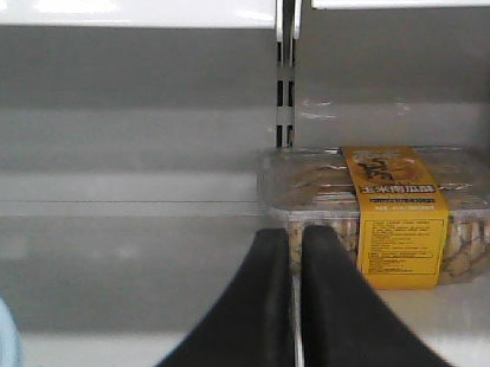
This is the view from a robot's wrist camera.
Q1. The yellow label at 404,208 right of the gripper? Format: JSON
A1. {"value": true}

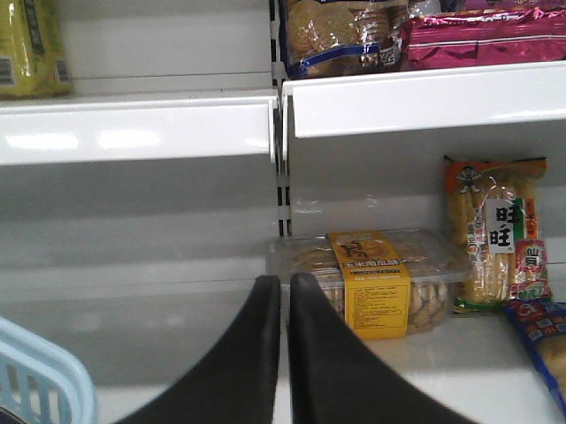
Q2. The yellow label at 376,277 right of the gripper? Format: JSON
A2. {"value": true}

